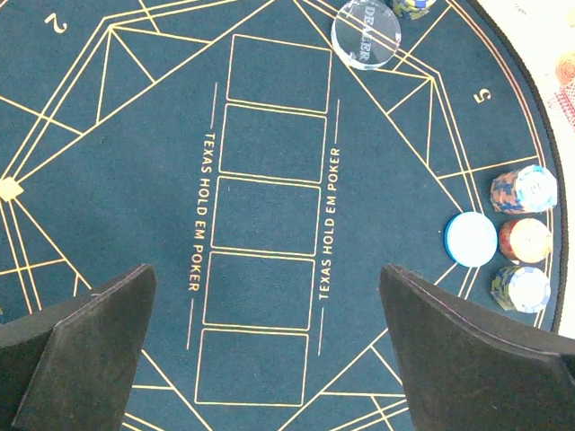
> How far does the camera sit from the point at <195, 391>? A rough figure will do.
31 cm
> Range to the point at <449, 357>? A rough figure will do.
9 cm
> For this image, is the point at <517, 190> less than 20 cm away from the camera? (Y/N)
N
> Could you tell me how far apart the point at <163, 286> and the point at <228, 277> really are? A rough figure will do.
5 cm
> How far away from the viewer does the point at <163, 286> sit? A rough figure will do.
31 cm
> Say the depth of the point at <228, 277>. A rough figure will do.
32 cm
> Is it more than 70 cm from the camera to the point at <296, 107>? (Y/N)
N
